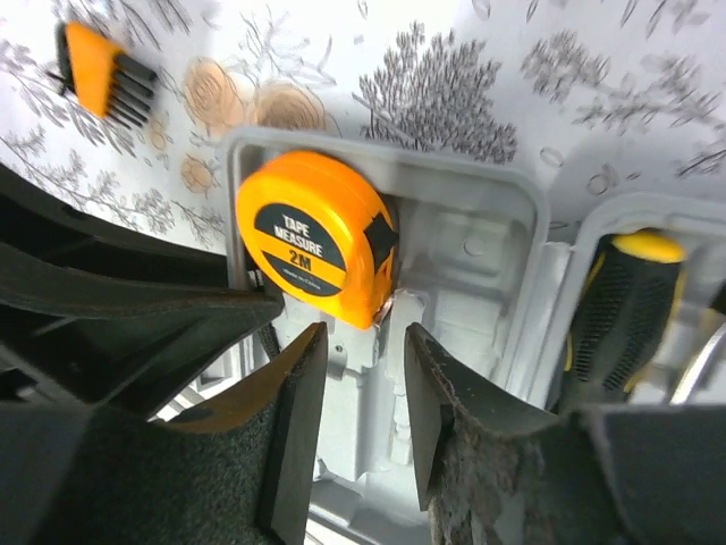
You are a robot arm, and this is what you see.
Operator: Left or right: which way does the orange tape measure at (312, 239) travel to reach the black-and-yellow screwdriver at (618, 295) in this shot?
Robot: right
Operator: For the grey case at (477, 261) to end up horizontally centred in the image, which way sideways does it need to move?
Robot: left
